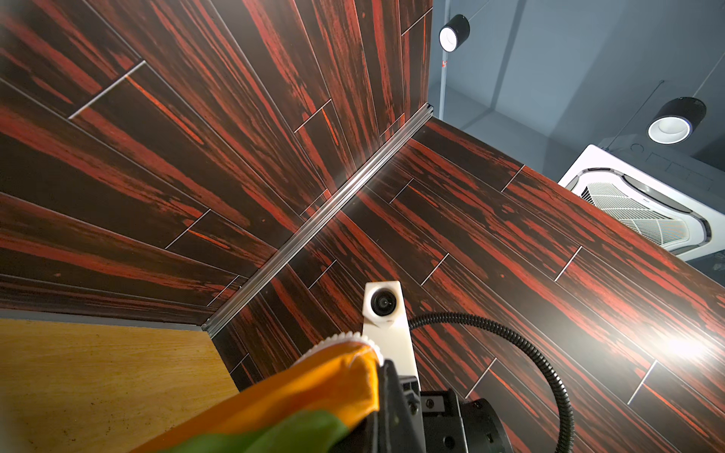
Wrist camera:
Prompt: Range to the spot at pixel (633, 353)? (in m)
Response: 0.544

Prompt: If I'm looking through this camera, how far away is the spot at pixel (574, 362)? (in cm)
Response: 55.4

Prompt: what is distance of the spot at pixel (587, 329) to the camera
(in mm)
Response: 570

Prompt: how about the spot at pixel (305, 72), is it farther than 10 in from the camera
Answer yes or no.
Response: Yes.

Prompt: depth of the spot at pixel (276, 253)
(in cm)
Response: 75.6

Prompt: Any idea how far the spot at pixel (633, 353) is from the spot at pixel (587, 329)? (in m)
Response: 0.091

